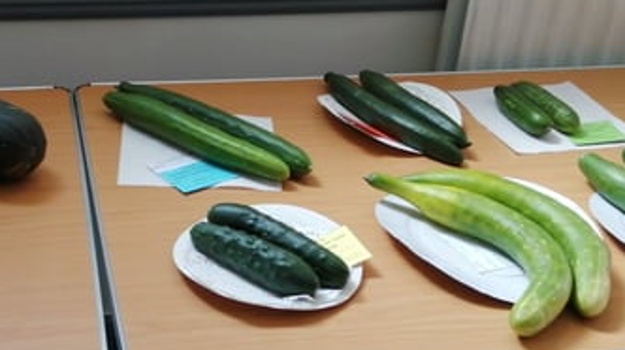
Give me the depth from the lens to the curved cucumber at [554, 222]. Looks like 169.4 centimeters.
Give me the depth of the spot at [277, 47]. Looks like 238.2 centimeters.
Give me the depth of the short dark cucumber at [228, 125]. Looks like 192.8 centimeters.
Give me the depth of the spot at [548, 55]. Looks like 240.5 centimeters.
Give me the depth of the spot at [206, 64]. Looks like 237.8 centimeters.
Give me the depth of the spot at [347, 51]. Looks like 241.7 centimeters.
